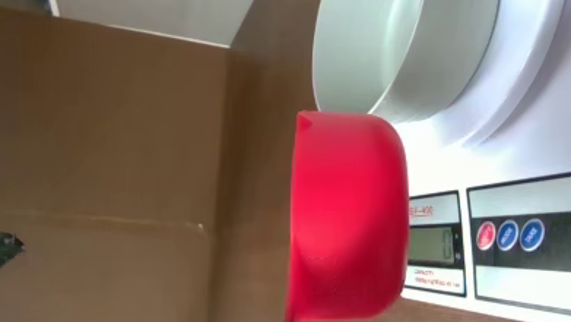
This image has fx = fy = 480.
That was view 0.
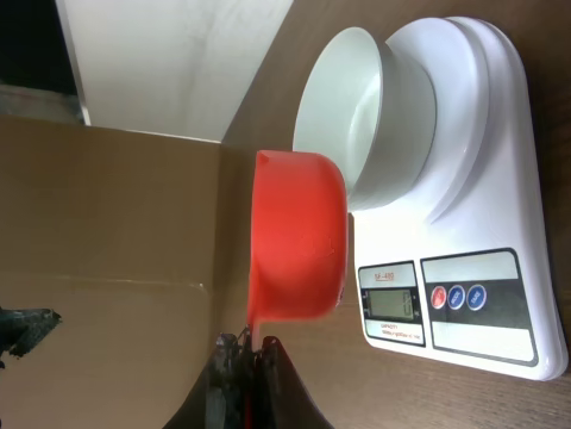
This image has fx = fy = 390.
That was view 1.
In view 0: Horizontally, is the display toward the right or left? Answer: Right.
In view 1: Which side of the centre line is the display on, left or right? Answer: Right.
